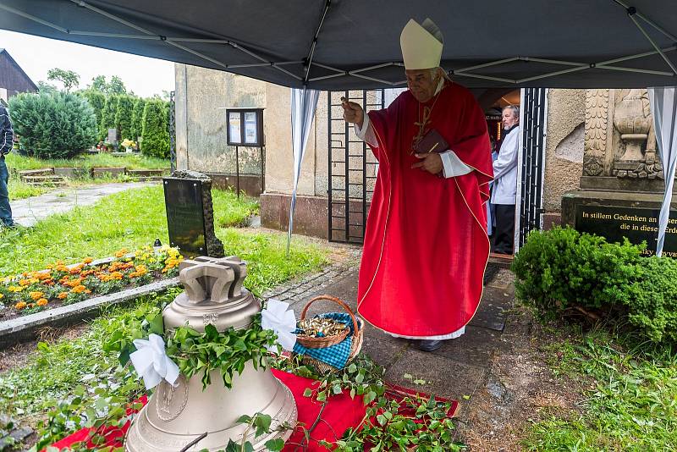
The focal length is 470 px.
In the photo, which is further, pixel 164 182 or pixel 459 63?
pixel 164 182

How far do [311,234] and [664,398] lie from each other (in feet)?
18.9

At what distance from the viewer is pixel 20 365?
3.34 meters

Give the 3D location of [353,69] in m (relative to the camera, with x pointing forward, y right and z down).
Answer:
(4.38, 0.14, -1.47)

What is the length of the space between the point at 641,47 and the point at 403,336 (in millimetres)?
2736

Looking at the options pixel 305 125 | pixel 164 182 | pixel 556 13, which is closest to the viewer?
pixel 556 13

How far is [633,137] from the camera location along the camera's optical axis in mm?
4480

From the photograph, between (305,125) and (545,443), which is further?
(305,125)

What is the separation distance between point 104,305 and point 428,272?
2.91 metres

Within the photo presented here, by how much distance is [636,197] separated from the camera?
435 cm

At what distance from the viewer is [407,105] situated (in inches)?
137

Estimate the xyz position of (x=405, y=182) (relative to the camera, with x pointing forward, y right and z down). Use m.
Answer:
(3.49, 0.50, -0.33)

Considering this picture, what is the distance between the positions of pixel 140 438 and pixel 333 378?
3.38 ft

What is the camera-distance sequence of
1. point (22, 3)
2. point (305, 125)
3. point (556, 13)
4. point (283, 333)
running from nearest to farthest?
point (283, 333), point (22, 3), point (556, 13), point (305, 125)

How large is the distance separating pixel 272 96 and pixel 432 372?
613 centimetres

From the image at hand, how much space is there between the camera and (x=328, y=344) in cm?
271

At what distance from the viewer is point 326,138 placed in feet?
25.6

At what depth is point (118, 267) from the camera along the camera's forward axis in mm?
5094

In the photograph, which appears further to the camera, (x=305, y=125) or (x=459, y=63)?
(x=305, y=125)

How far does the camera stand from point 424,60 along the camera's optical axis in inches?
121

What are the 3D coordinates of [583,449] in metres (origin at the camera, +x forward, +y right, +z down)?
(2.44, 1.28, 1.17)

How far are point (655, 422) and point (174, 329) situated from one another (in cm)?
274

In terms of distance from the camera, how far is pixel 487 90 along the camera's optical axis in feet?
24.3
